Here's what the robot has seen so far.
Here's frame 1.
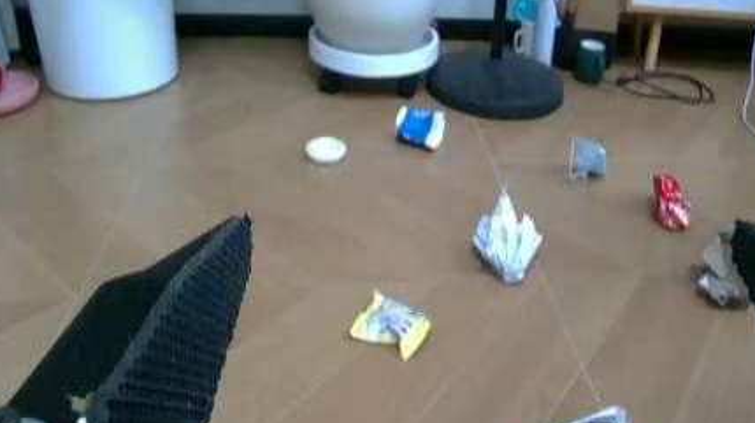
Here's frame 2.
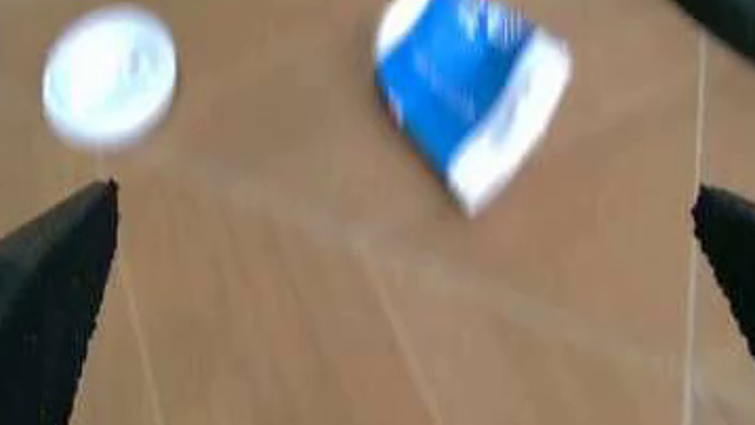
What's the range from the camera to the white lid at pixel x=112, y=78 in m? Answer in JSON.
{"value_m": 0.48}

